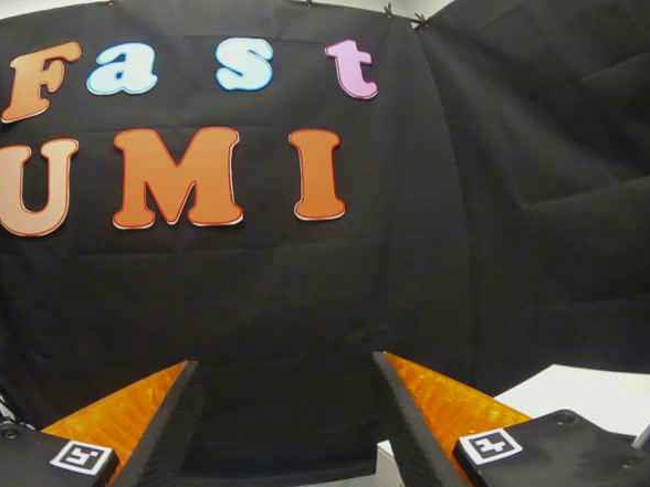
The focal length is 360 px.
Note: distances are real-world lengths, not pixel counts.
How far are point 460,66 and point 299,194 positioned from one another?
89.1 centimetres

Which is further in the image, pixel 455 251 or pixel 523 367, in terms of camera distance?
pixel 455 251

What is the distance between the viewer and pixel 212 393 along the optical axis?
1022 mm

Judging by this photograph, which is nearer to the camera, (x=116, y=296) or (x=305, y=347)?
(x=116, y=296)

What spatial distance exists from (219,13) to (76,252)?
3.785ft

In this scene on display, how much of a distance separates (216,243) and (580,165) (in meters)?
1.101

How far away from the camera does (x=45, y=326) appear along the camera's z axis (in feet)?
2.923

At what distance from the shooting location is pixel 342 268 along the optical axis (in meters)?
1.132

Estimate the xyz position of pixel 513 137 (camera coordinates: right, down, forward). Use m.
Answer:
(0.633, -0.382, 1.036)

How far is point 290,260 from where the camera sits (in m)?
1.085

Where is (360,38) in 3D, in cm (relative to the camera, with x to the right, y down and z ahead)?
(17.6, -96.7, 127.3)

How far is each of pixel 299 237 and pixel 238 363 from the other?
0.486 m

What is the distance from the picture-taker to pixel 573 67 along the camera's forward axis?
771 millimetres

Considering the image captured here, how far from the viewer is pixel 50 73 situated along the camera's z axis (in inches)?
34.40

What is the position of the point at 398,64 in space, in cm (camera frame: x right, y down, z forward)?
(32.2, -82.5, 129.2)

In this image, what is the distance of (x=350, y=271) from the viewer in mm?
1140

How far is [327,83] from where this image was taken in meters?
1.187

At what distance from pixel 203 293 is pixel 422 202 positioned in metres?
0.785

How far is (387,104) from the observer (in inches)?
49.36

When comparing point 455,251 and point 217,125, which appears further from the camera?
point 455,251

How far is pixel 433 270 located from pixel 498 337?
1.191 feet
